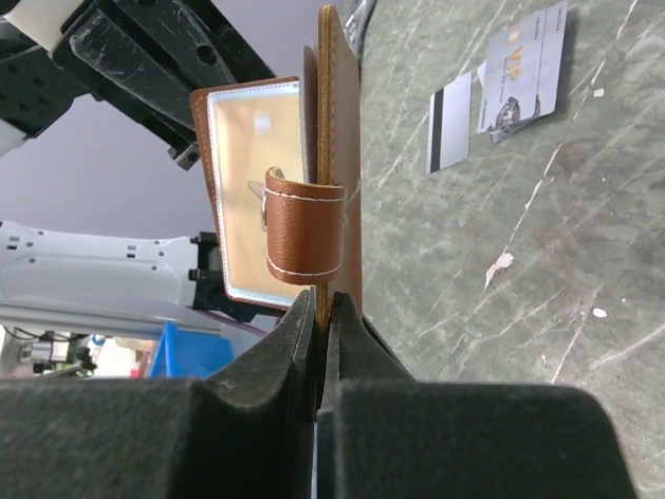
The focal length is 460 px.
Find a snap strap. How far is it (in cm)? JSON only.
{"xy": [305, 226], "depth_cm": 10.8}
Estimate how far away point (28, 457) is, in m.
0.03
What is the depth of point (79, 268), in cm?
45.2
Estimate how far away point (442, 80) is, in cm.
44.6
